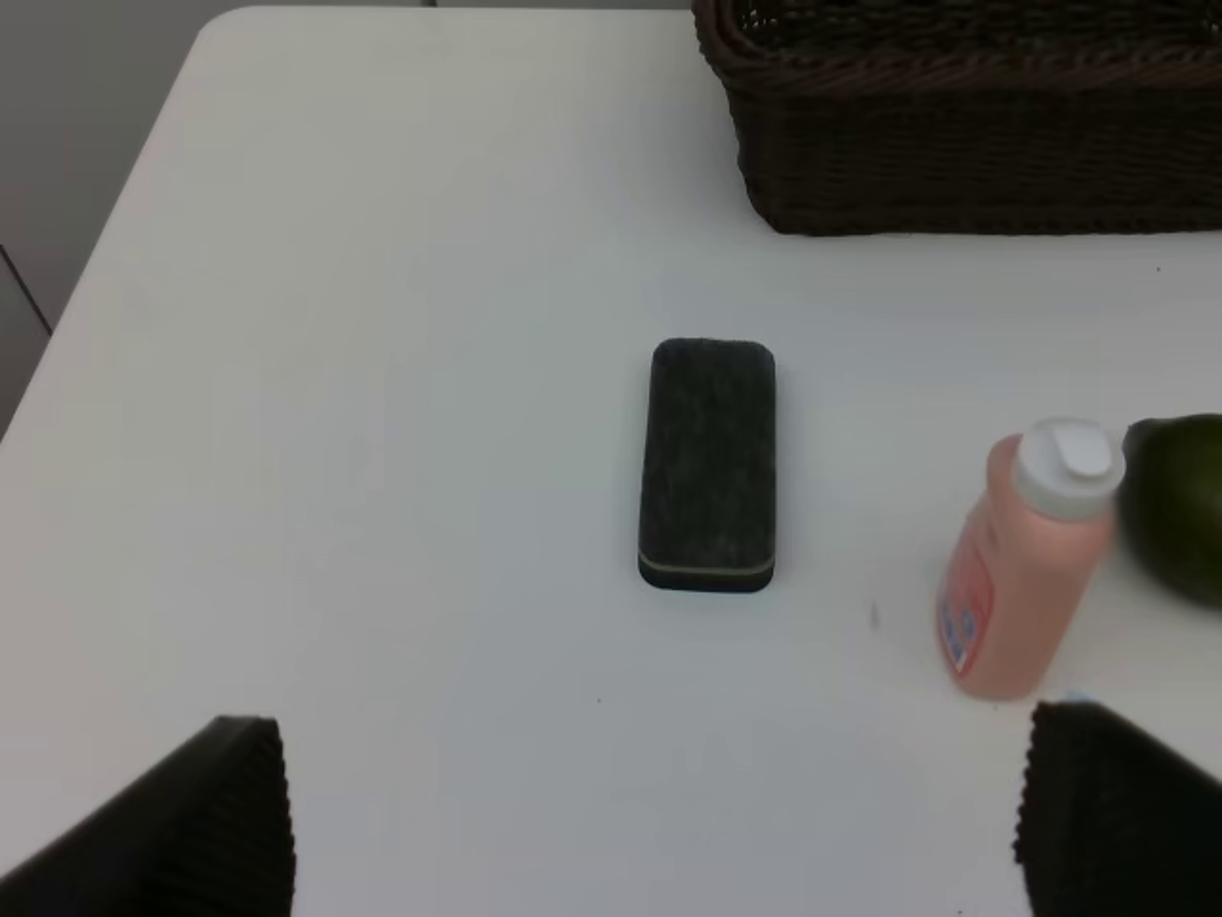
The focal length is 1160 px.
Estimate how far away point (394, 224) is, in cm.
47.0
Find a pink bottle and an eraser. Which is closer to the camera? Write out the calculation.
Pink bottle: at (1014, 574), depth ≈ 29.2 cm
Eraser: at (713, 463), depth ≈ 37.8 cm
Depths: 29.2 < 37.8
Closer to the camera: pink bottle
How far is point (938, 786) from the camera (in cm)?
32.5
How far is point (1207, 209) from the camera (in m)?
0.438
